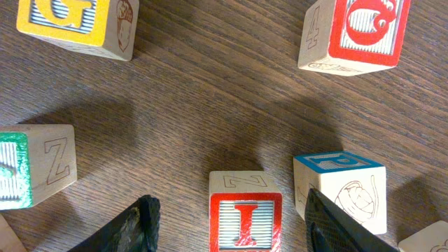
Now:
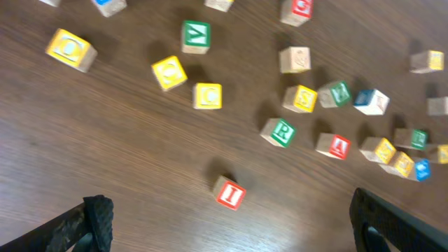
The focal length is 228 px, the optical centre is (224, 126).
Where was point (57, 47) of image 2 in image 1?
out of view
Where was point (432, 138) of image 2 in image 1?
out of view
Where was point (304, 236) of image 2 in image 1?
out of view
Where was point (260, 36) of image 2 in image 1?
[230, 111]
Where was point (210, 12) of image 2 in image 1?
[84, 68]
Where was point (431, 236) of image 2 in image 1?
on the gripper
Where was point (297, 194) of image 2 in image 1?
out of view
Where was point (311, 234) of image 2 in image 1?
out of view
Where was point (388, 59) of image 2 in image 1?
out of view
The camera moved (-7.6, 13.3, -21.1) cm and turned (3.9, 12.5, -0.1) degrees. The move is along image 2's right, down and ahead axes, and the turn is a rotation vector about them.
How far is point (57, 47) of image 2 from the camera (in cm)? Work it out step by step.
Match in image 1: out of view, so can't triangulate
Depth by eye ~ 23.4 cm
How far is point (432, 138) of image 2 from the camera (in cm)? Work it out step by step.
Match in image 1: out of view, so can't triangulate
Depth by eye ~ 44.1 cm
